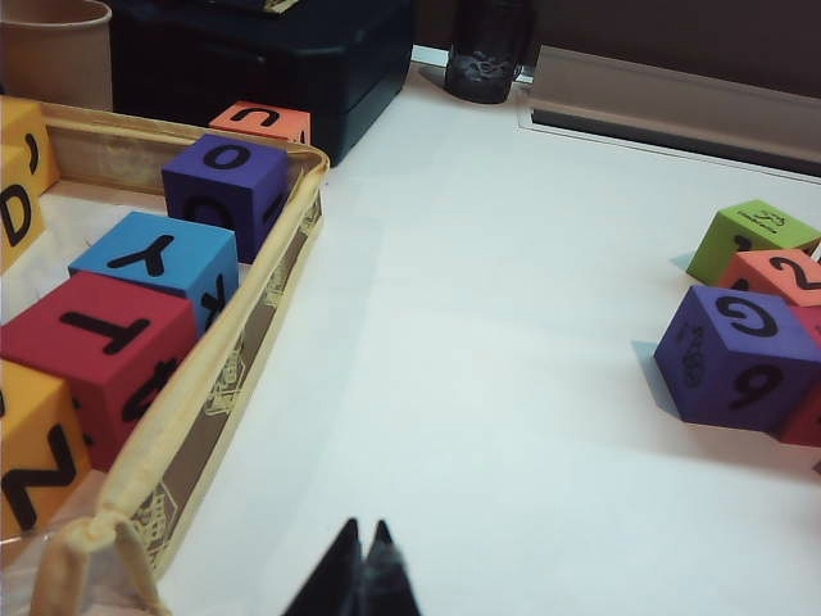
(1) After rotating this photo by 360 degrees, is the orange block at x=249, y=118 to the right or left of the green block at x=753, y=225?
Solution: left
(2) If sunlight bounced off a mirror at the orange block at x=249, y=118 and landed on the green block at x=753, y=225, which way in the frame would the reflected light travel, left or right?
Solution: right
